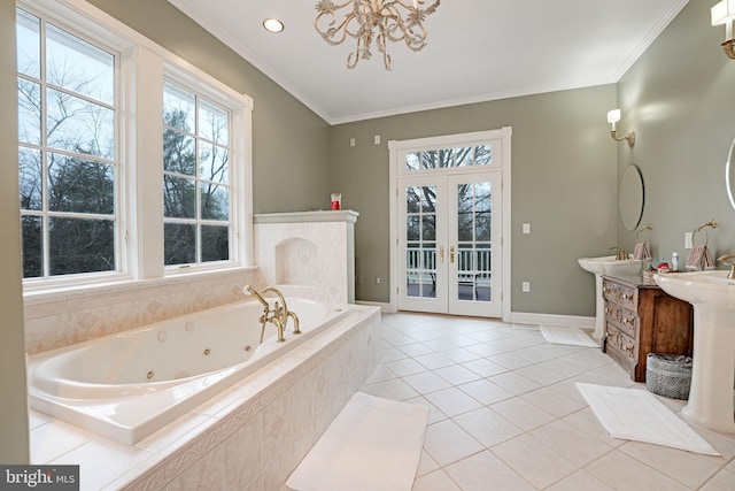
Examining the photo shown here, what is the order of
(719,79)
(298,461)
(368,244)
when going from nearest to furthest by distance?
(298,461) → (719,79) → (368,244)

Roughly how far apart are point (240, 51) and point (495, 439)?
3576 mm

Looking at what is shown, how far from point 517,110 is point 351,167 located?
88.6 inches

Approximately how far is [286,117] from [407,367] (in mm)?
2959

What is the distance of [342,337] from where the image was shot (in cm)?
187

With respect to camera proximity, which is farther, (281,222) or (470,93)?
(470,93)

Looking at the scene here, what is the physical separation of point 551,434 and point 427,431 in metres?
0.66

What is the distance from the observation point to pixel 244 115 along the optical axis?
9.60ft

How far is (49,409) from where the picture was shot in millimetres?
1028

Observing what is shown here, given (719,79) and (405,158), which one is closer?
(719,79)

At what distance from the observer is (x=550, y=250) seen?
12.1ft

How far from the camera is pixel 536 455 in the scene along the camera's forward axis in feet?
4.92

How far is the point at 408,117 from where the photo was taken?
14.0ft

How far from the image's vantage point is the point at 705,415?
66.6 inches

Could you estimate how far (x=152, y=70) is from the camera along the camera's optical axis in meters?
2.10

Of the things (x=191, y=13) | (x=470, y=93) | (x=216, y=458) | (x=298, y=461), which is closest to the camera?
(x=216, y=458)

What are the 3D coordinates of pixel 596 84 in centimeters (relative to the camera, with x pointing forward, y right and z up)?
(349, 258, 181)

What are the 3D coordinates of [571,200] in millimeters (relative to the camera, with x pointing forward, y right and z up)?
(3598, 2362, 519)

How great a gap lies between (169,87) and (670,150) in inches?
157

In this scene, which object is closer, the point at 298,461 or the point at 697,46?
the point at 298,461

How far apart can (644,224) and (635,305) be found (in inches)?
43.1

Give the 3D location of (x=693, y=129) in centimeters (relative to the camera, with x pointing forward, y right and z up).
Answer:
(225, 236, 84)

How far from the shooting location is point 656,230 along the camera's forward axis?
272cm
